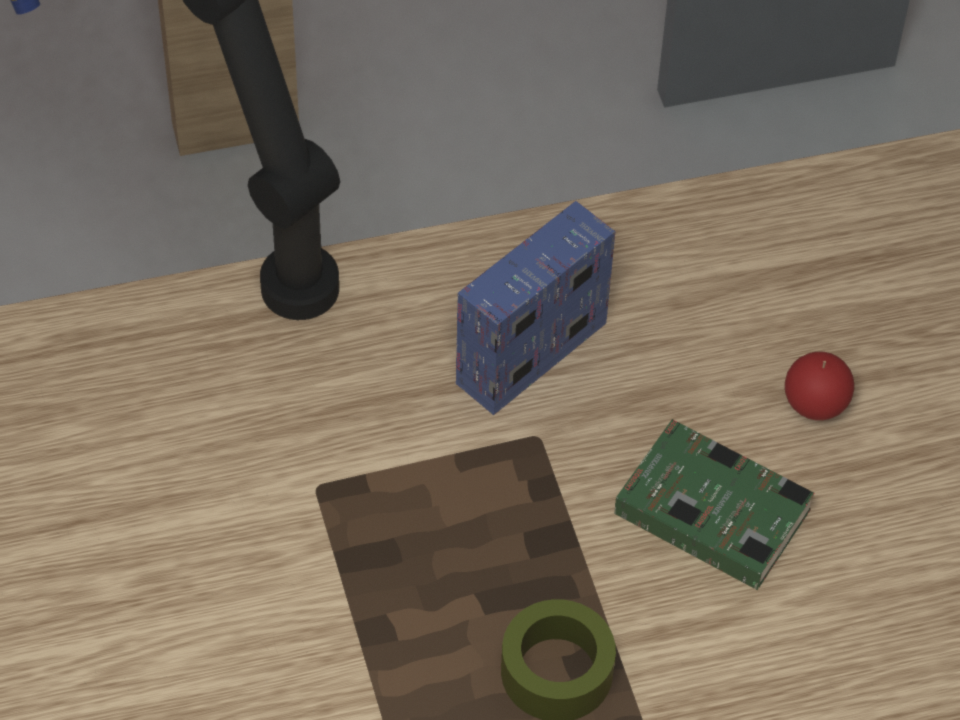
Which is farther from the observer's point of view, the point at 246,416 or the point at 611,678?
the point at 246,416

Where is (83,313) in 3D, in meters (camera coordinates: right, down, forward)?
(-0.440, -0.052, 2.881)

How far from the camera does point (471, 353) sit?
2.761 meters

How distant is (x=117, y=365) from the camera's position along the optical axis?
2.841 meters

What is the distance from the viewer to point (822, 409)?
2.774 meters

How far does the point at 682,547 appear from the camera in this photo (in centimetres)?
271.3

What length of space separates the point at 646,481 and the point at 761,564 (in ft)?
0.500

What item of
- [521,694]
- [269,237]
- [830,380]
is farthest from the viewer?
[269,237]

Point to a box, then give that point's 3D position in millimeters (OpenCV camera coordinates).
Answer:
(533, 307), at (56, -55, 2717)

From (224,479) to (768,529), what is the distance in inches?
22.71

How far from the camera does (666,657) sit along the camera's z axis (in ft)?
8.667

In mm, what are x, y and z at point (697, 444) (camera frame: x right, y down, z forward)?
(231, 90, 2756)

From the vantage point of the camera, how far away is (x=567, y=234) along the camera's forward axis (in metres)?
2.748

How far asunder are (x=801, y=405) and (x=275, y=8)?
146.9cm

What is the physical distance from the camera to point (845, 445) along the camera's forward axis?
2.799 metres

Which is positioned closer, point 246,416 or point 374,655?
point 374,655

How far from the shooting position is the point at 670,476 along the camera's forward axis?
8.963 ft

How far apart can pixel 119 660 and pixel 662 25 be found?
2.058 m
